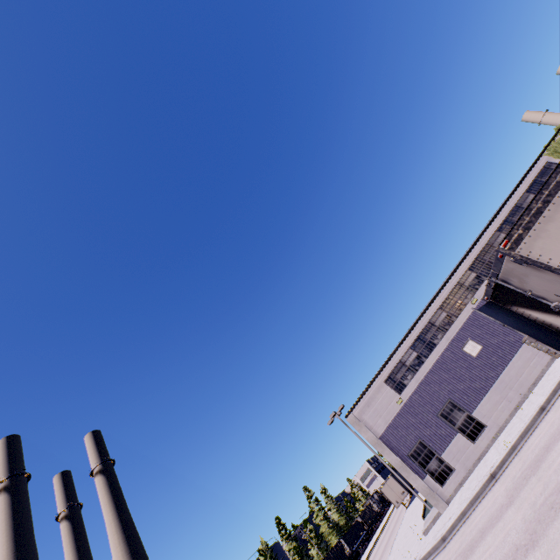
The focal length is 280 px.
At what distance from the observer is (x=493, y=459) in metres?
15.4

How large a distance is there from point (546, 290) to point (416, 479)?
20.1 meters

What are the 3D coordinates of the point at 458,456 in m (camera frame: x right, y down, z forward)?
(11.72, 11.60, 18.42)

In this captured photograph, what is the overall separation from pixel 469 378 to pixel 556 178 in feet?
64.9

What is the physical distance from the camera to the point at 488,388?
1897 centimetres

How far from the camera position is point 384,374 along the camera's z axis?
22.3m

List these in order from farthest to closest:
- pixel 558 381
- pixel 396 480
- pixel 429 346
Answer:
pixel 396 480 → pixel 429 346 → pixel 558 381

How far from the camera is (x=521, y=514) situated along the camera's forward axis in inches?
368

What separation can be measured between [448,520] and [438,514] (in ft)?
10.0

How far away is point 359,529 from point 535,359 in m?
65.4

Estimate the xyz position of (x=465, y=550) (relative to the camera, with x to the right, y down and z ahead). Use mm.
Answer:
(7606, 11077, 11453)

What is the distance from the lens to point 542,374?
59.0 ft

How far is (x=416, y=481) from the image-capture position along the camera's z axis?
18.8 m

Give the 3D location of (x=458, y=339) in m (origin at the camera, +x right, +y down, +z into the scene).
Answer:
(13.29, 4.45, 20.80)

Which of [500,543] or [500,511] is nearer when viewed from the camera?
[500,543]

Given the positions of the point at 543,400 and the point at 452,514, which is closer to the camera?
the point at 543,400

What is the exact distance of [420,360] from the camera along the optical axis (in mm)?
21609

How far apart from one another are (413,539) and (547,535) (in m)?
18.4

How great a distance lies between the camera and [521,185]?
2272cm

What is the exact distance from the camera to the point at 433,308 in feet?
73.5

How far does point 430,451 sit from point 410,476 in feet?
7.04

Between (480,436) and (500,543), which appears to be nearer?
(500,543)

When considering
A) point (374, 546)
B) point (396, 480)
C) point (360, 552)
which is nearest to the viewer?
point (396, 480)
